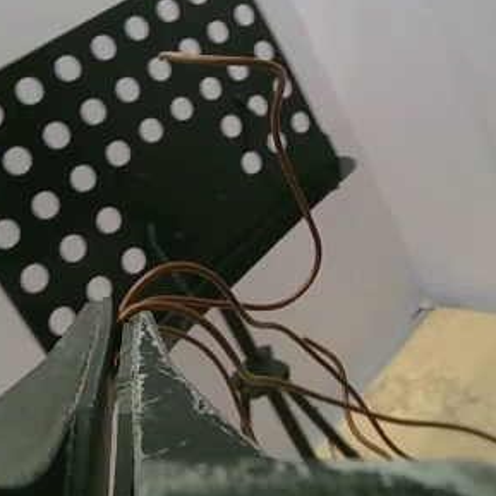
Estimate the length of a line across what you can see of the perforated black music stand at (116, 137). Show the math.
Real span ≈ 22.4 cm
Edge pixels: (61, 36), (183, 258)
Apparent span = sqrt((183 - 61)^2 + (258 - 36)^2) = 253 px
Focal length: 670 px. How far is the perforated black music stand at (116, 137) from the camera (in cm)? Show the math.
Distance from the camera = focal length * real span / apparent span = 670 * 22.4 / 253 = 59.3 cm
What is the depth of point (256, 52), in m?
0.69
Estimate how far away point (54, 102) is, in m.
0.56
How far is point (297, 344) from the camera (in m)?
1.03
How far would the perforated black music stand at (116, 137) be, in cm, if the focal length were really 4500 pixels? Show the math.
Distance from the camera = focal length * real span / apparent span = 4500 * 22.4 / 253 = 398.4 cm
